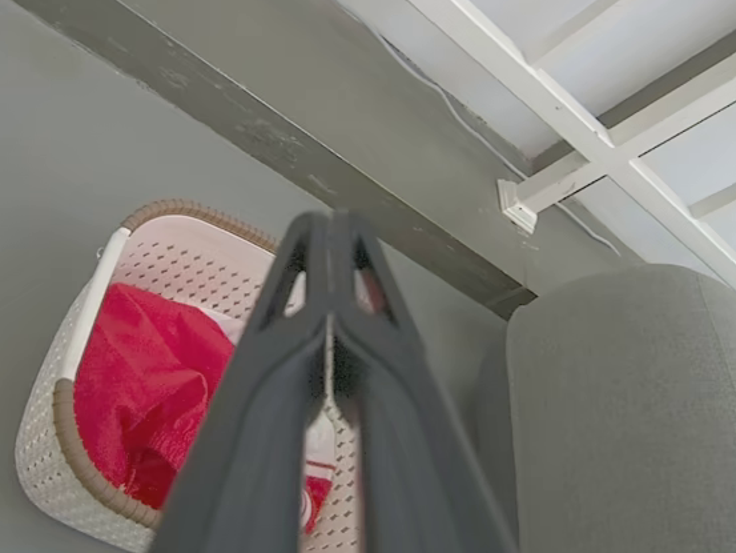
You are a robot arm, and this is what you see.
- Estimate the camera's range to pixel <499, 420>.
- It's about 74.1 cm away.
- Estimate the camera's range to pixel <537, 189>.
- It's about 100.1 cm away.
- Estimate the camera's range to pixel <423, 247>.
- It's about 88.5 cm away.
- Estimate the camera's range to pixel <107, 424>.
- It's about 43.1 cm away.
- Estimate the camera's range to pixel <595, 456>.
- It's about 62.8 cm away.
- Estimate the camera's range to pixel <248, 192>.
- It's about 73.4 cm away.
